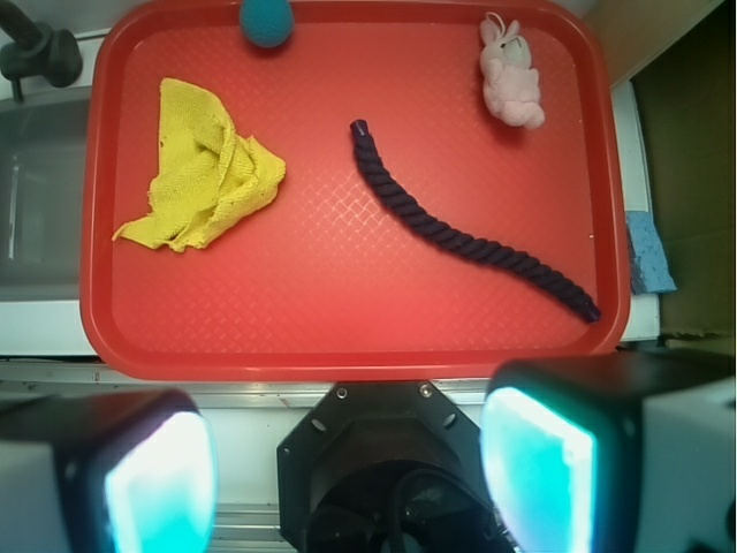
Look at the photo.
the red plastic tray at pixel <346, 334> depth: 28.6 cm
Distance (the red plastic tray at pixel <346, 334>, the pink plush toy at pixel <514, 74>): 22.6 cm
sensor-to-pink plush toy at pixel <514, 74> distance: 26.5 cm
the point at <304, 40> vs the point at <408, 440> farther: the point at <304, 40>
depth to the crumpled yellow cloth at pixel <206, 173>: 27.7 cm
